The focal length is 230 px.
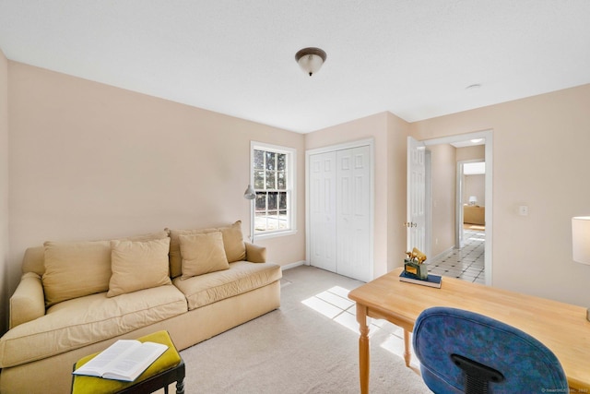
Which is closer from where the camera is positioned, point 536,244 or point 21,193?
point 21,193

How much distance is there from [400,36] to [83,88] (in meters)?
3.04

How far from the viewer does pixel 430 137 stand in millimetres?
3625

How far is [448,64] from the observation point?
83.1 inches

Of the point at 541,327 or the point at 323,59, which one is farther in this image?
the point at 323,59

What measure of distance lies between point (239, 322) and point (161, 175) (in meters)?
1.96

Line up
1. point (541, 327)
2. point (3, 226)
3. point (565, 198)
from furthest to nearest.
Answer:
point (565, 198)
point (3, 226)
point (541, 327)

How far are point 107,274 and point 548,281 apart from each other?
4.69m

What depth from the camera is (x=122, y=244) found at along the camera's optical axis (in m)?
2.20

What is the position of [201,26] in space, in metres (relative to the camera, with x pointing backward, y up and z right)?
(-1.65, 1.21, -0.66)

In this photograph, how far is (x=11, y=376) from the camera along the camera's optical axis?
4.57 ft

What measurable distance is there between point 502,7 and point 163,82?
2.90m

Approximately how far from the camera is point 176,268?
259 cm

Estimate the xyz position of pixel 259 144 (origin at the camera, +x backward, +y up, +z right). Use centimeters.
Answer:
(-386, 88, -59)

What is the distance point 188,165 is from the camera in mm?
3098

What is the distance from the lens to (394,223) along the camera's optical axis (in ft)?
11.5

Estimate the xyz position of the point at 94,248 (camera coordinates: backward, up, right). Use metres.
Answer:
(-2.16, -0.48, -1.87)

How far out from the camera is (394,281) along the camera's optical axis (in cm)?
166

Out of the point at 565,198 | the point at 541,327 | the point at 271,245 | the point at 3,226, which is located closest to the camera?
the point at 541,327

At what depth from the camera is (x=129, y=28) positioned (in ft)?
5.45

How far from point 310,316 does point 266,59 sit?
266cm

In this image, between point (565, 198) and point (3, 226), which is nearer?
point (3, 226)

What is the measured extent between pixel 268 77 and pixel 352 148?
1885 mm
